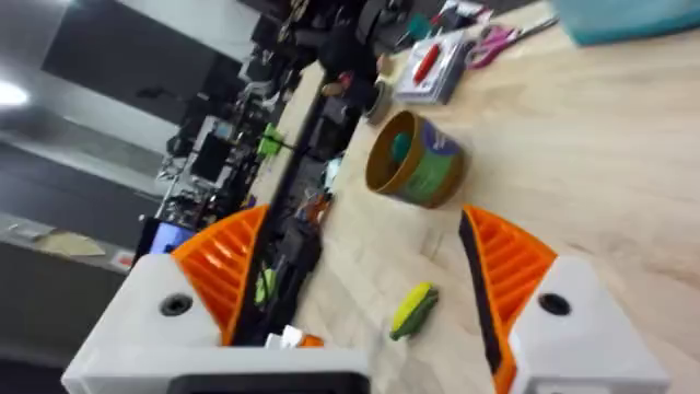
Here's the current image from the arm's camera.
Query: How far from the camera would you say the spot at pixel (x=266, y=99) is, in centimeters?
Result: 560.3
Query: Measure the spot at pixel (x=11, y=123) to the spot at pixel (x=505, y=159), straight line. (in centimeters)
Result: 602.8
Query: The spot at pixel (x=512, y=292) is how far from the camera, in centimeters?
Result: 18.0
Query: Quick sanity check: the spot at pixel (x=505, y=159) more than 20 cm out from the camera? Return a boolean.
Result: true
